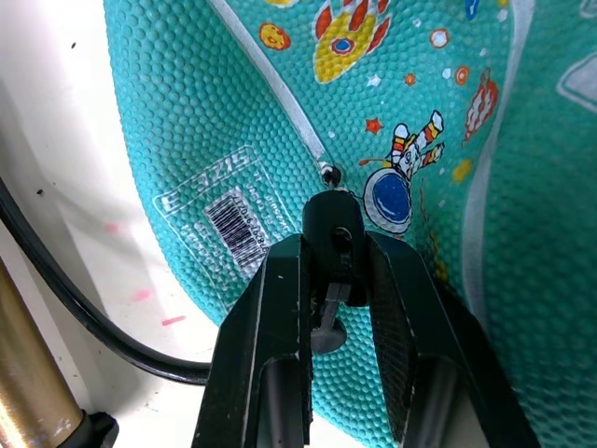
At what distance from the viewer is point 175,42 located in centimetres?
8.7

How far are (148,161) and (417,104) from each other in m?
0.08

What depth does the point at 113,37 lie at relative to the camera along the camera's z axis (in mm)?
85

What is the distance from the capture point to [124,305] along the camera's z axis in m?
0.17

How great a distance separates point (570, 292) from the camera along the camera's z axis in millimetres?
59

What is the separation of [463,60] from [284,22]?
0.05 metres

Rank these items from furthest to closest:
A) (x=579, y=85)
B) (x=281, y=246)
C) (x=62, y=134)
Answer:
(x=62, y=134), (x=281, y=246), (x=579, y=85)

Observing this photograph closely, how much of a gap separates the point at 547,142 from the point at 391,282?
3.8 centimetres

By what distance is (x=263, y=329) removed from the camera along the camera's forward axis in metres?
0.06

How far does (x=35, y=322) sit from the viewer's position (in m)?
0.17

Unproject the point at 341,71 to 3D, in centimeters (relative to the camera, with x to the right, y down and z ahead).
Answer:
(1.2, -4.4, 10.9)

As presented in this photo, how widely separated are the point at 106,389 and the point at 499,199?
19.8 cm

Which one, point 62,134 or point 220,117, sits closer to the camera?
point 220,117

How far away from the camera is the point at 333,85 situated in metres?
0.11

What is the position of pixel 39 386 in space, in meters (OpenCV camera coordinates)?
(-0.128, 0.082, 0.174)

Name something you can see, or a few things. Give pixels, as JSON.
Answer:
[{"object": "needle", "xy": [332, 224]}]

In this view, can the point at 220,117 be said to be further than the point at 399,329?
Yes

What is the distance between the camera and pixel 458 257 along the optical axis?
7.4 centimetres
